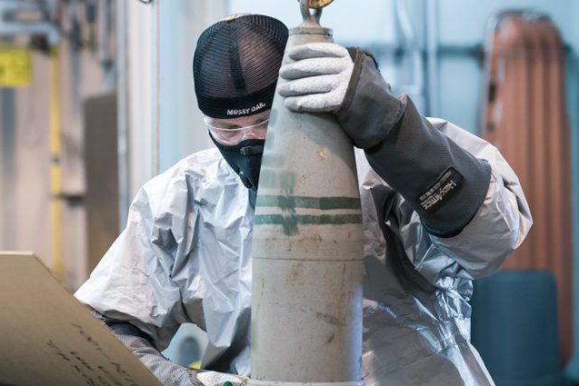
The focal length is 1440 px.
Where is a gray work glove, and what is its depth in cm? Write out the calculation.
Location: (389, 133)
Edges: (293, 48), (474, 212)
Size in the image = √((474 - 293)² + (212 - 48)²) = 244 px
True size ≈ 33.4 cm
Distance = focal length · true size / size in the image = 1440 · 33.4 / 244 = 197.1 cm
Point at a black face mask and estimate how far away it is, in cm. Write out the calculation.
Location: (244, 160)
Edges: (210, 133), (259, 181)
Size in the image = √((259 - 210)² + (181 - 133)²) = 69 px
True size ≈ 10.8 cm
Distance = focal length · true size / size in the image = 1440 · 10.8 / 69 = 225.4 cm
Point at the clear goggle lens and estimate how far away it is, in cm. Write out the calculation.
Location: (237, 133)
Edges: (209, 132), (266, 132)
Size in the image = 266 - 209 = 57 px
True size ≈ 9.1 cm
Distance = focal length · true size / size in the image = 1440 · 9.1 / 57 = 229.9 cm
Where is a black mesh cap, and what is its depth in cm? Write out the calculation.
Location: (238, 65)
Edges: (212, 117), (264, 15)
Size in the image = √((264 - 212)² + (117 - 15)²) = 114 px
True size ≈ 18.1 cm
Distance = focal length · true size / size in the image = 1440 · 18.1 / 114 = 228.6 cm
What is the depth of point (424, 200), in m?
2.016
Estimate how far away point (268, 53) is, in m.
2.287
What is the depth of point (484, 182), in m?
2.053
